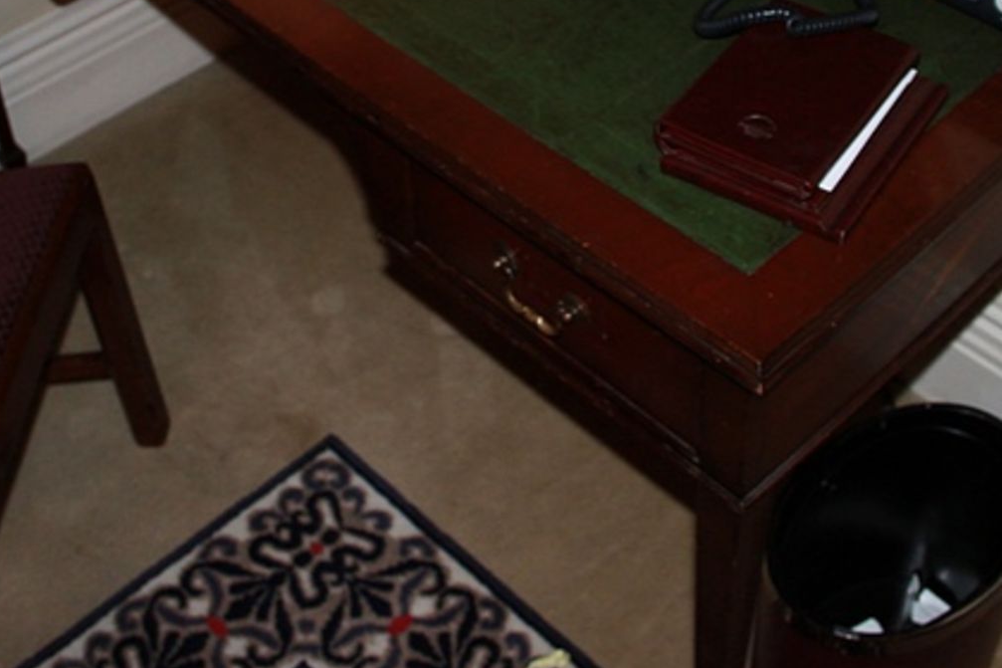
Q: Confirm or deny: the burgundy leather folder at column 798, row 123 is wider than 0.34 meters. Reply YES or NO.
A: NO
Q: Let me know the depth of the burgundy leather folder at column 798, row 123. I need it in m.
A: about 1.61 meters
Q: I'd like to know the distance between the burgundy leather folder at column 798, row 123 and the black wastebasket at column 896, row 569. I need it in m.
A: about 0.59 meters
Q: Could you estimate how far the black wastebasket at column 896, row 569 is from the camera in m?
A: about 2.02 meters
